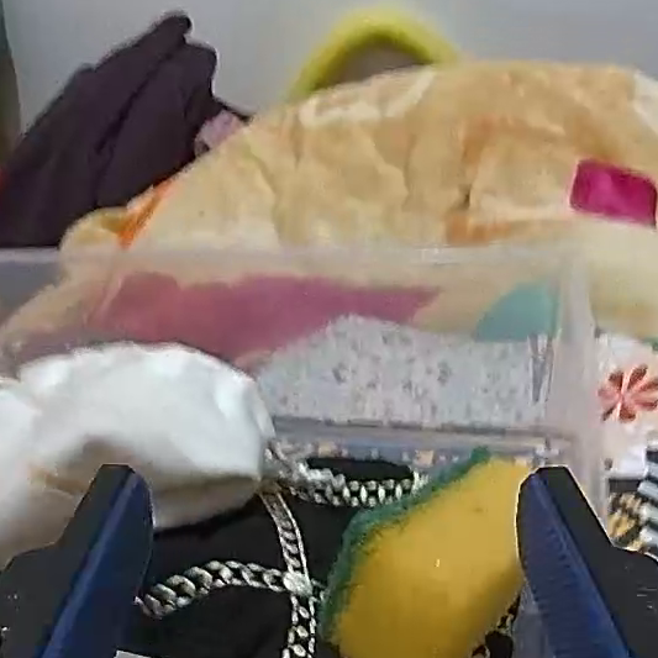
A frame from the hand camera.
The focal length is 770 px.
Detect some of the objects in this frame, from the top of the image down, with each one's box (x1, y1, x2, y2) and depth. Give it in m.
silver metal chain: [272, 457, 422, 510]; 0.215 m
silver metal chain: [135, 560, 314, 618]; 0.172 m

